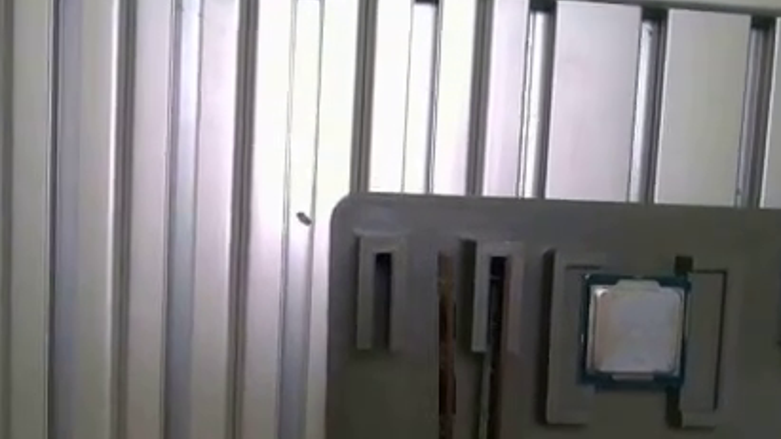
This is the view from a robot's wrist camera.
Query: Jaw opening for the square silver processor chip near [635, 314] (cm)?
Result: 3.2
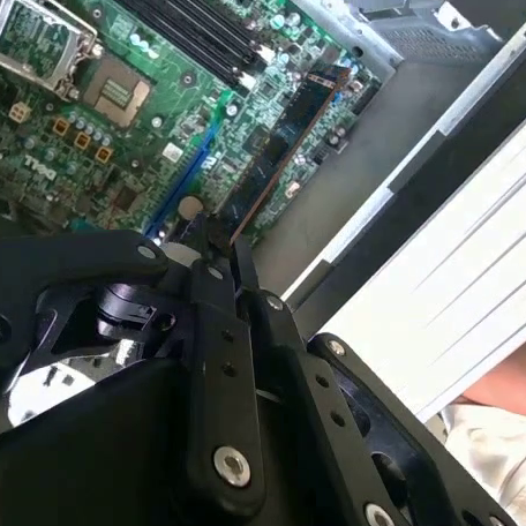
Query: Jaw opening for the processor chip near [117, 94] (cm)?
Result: 3.9
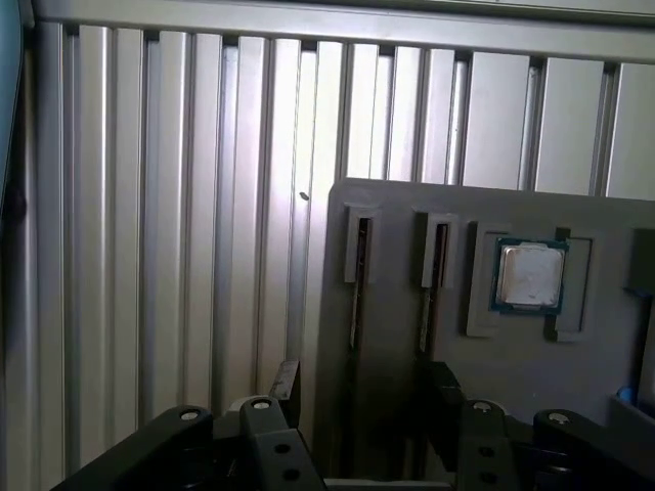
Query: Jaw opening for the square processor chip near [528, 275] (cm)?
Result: 3.5
